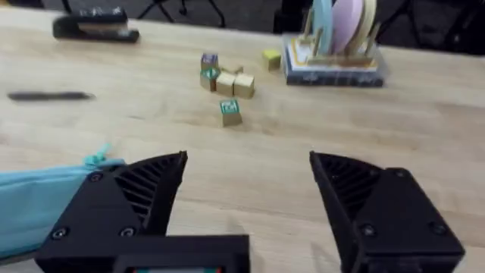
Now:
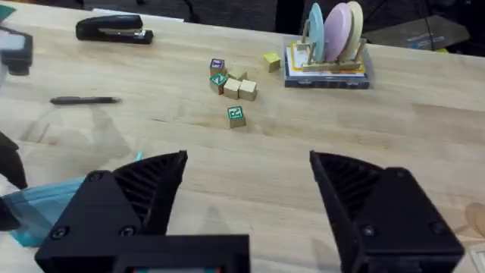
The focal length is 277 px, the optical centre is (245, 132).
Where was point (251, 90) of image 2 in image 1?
[249, 84]
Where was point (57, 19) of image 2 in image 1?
[35, 19]
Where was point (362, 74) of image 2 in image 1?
[375, 69]
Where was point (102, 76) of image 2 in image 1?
[76, 73]
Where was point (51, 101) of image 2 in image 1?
[8, 95]
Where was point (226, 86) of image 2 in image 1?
[219, 81]
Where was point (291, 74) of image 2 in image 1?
[294, 69]
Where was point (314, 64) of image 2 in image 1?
[319, 56]
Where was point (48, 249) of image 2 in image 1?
on the gripper
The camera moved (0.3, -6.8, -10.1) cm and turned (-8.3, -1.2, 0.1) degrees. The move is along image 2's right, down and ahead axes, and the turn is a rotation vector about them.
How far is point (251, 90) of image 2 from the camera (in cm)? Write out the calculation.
In image 1: (249, 84)
Lens distortion: small
Corrected for the turn = (249, 84) rotated by (8.3, 1.2, -0.1) degrees = (255, 41)
Disparity in y = 41 - 90 = -49 px
Pixels from centre = 41 - 132 = -91 px
Depth = (focal length * move down - pixels from centre * move ahead) / disparity = (277 * (-6.8) - (-91) * (-10.1)) / (-49) = (-1883.6 - 919.1) / (-49) = -2802.7 / (-49) = 57.2 cm
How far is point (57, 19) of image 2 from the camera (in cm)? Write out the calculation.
In image 1: (35, 19)
Lens distortion: small
Corrected for the turn = (35, 19) rotated by (8.3, 1.2, -0.1) degrees = (29, -28)
Disparity in y = -28 - 19 = -47 px
Pixels from centre = -28 - 132 = -160 px
Depth = (focal length * move down - pixels from centre * move ahead) / disparity = (277 * (-6.8) - (-160) * (-10.1)) / (-47) = (-1883.6 - 1616) / (-47) = -3499.6 / (-47) = 74.5 cm
